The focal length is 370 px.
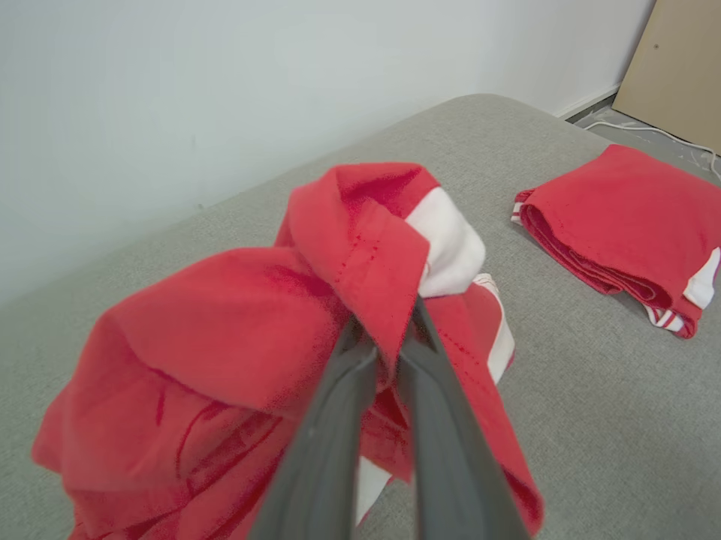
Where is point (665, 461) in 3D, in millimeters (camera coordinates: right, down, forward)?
(189, 120, 214)

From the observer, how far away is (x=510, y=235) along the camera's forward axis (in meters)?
0.323

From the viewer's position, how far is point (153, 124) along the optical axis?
0.425 m

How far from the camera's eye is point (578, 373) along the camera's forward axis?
245 mm

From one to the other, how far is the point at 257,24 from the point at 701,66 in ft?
3.860

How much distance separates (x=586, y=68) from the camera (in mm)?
930

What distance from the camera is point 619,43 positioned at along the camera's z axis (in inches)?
37.98

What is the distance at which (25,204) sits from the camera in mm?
397

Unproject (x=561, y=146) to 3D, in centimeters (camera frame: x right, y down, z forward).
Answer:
(24.9, -15.4, 43.6)

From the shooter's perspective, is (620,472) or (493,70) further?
(493,70)

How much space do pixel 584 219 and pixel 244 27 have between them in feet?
1.380

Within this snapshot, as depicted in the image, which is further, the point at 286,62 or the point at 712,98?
the point at 712,98

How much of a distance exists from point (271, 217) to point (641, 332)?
0.327 m

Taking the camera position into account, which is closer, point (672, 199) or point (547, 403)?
point (547, 403)

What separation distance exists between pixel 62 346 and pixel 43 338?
2.2 centimetres

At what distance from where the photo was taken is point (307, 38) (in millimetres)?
467

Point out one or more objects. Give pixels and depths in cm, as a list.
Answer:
- crumpled red-and-white garment [203, 337]: 11.1 cm

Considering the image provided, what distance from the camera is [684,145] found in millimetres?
1000
